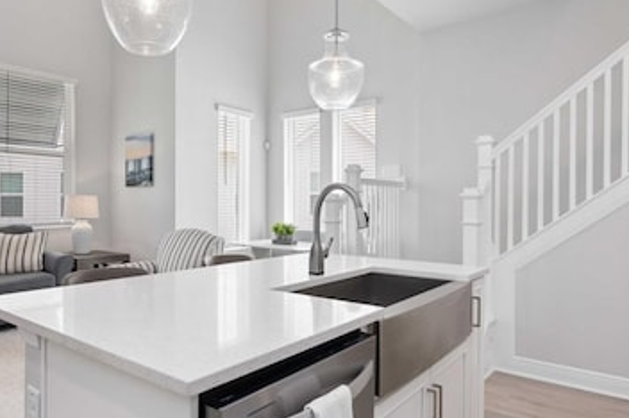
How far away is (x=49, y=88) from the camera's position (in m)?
5.45

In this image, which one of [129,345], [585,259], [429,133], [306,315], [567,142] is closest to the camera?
[129,345]

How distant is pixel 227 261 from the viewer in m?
2.93

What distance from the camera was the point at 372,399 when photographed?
1.42 meters

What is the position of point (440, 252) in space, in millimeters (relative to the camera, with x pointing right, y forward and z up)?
(1278, 5183, -452)

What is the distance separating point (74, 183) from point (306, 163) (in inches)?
116

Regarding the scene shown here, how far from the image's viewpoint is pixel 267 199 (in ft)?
22.0

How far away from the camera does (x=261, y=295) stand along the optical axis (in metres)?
1.64

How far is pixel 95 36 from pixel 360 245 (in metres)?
4.29

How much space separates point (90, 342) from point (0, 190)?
5024 mm

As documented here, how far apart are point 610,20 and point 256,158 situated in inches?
160

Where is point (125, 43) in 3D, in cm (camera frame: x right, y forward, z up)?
(-94, 230, 82)

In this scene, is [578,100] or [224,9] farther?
[224,9]

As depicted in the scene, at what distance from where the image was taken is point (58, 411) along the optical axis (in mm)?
1194

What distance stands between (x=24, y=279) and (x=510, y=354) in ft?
14.1

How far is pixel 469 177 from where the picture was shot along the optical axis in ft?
16.2

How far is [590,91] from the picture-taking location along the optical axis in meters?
3.49

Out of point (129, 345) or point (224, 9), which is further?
point (224, 9)

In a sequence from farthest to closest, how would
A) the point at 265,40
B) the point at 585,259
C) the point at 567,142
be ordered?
the point at 265,40
the point at 567,142
the point at 585,259

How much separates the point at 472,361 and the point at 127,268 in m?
1.70

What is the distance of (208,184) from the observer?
574 cm

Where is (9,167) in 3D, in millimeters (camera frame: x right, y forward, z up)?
(-3448, 5141, 473)
